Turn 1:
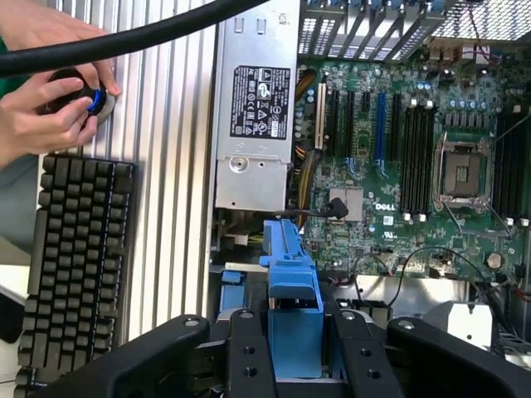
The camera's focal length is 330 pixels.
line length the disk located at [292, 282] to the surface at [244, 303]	20.3 cm.
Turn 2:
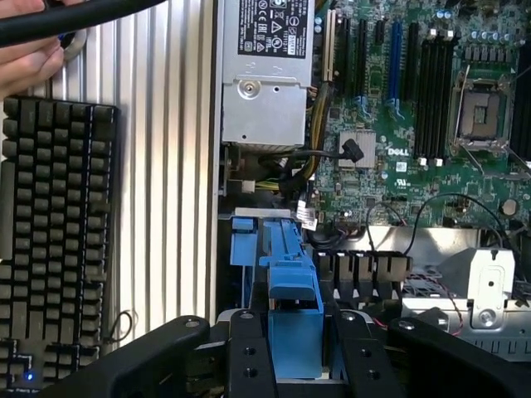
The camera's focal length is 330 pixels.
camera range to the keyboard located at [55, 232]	37.7 cm.
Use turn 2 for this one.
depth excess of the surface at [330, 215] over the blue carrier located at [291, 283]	28.8 cm.
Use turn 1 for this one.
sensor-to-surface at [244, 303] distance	30.9 cm.
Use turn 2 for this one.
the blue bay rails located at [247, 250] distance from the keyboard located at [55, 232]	25.5 cm.
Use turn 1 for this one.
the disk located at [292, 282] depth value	12.1 cm.
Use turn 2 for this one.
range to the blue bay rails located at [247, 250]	26.6 cm.
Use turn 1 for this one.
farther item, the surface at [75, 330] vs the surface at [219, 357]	The surface at [75, 330].
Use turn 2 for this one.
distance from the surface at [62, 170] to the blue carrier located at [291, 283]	35.5 cm.
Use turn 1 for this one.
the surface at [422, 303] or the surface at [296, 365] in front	The surface at [296, 365].
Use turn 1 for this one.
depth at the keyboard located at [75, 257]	43.0 cm.
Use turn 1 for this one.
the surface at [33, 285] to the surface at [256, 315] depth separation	32.3 cm.
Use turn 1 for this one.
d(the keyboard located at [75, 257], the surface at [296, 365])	40.9 cm.
